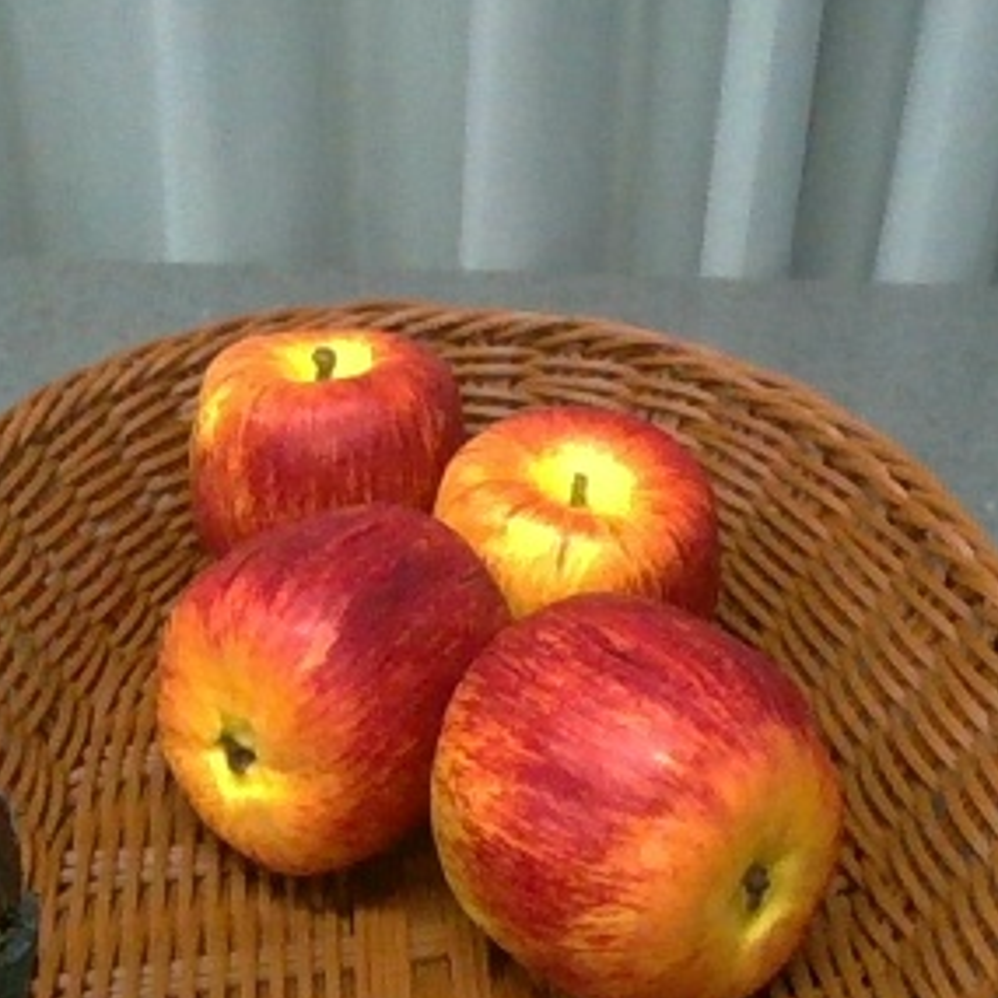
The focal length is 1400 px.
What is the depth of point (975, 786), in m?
0.267
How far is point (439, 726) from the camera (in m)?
0.257
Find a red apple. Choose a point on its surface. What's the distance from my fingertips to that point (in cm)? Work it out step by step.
Where the fingertips would meet: at (576, 806), depth ≈ 10.2 cm
Red apple: at (320, 421), depth ≈ 32.3 cm
Forward = object depth − fingertip depth = 32.3 − 10.2 = 22.1 cm
Right of the fingertips ≈ -4.0 cm
Down from the fingertips ≈ -4.2 cm
Total distance = √(forward² + right² + down²) = √(22.1² + (-4.0)² + (-4.2)²) = 22.8 cm
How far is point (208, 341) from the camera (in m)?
0.383
